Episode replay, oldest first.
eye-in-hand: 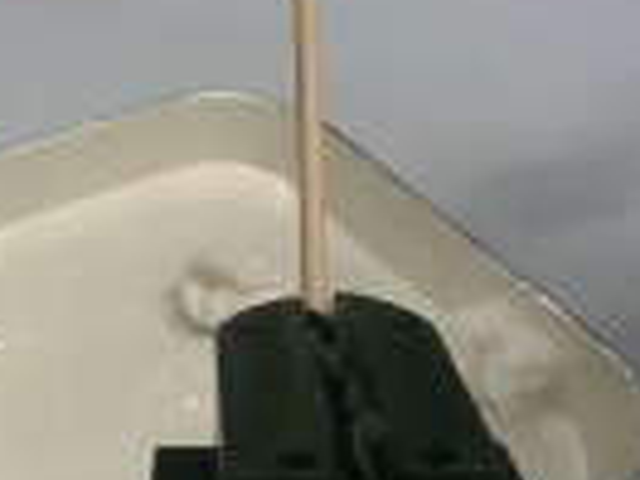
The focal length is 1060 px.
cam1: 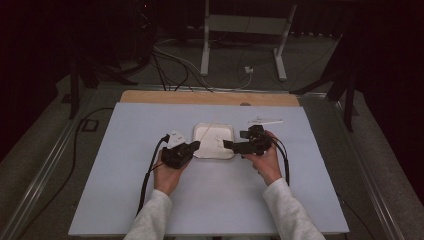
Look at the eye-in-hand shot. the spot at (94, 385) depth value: 221 mm
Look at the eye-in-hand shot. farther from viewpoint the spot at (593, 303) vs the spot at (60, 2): the spot at (60, 2)
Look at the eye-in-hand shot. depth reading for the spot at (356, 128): 319 mm
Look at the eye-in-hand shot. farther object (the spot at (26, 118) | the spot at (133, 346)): the spot at (26, 118)
